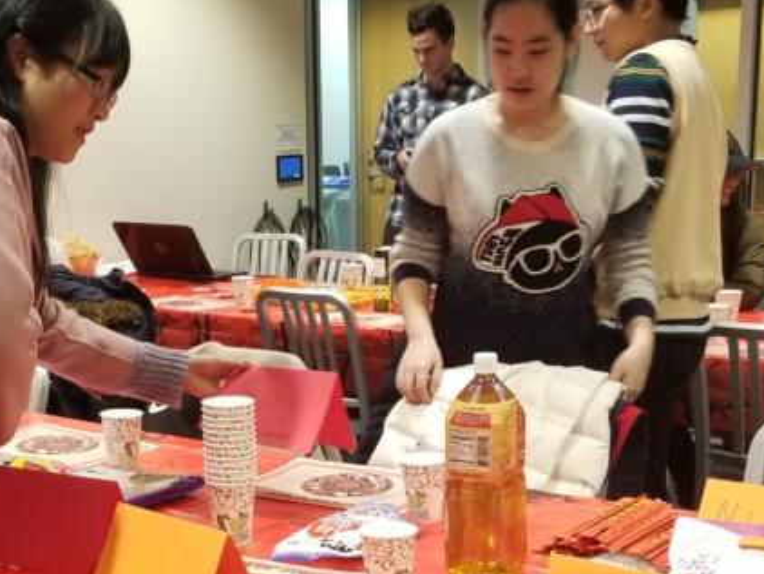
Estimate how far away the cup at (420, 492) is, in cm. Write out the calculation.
Endpoints: (422, 452), (422, 524)
Real size: about 11.6 cm
Apparent size = 524 - 452 = 72 px
Focal length: about 1390 px
Distance from the camera = focal length * real size / apparent size = 1390 * 11.6 / 72 = 223.9 cm
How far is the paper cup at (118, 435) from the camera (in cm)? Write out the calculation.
Endpoints: (124, 408), (124, 469)
Real size: about 11.5 cm
Apparent size = 469 - 408 = 61 px
Distance from the camera = focal length * real size / apparent size = 1390 * 11.5 / 61 = 262.0 cm
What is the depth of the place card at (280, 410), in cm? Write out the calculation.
Endpoints: (219, 394), (345, 402)
Real size: about 20.3 cm
Apparent size = sqrt((345 - 219)^2 + (402 - 394)^2) = 126 px
Distance from the camera = focal length * real size / apparent size = 1390 * 20.3 / 126 = 223.9 cm
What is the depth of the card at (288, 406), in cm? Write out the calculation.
Endpoints: (219, 393), (344, 399)
Real size: about 20.1 cm
Apparent size = sqrt((344 - 219)^2 + (399 - 393)^2) = 125 px
Distance from the camera = focal length * real size / apparent size = 1390 * 20.1 / 125 = 223.5 cm
